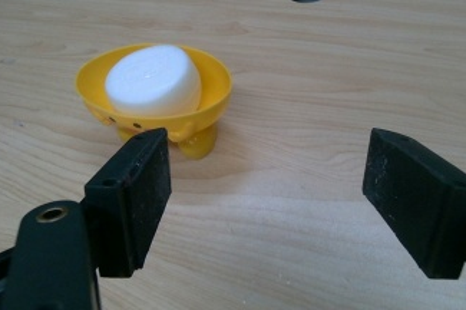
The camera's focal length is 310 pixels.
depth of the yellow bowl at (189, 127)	20.5 centimetres.
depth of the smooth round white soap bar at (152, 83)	20.8 centimetres.
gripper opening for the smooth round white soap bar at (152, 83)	6.5 centimetres.
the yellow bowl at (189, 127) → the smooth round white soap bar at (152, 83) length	3.9 centimetres.
